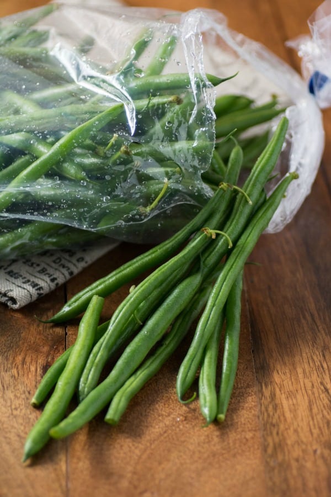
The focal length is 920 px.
Query: Camera-to-point at [157, 213] range (inches)?
Result: 19.1
Query: Distance from camera to the pile of green beans at [166, 310]: does it exceed 20 inches? Write 1 for yes and 0 for no.
Result: 0
Query: Straight-line distance, the point at [188, 138] to the pile of green beans at [166, 310] (inches)?
Result: 3.8
Query: Could you work out the distance between the point at [313, 315] and the point at [157, 213] (inches)?
Result: 3.8
Query: depth of the point at [55, 139]
I need it in inches.
Result: 18.2
Query: In this picture, how far from the camera is the point at [313, 315] (inches)?
Result: 18.5
Query: What's the camera's distance to the point at [188, 138] (inches)?
Result: 18.5
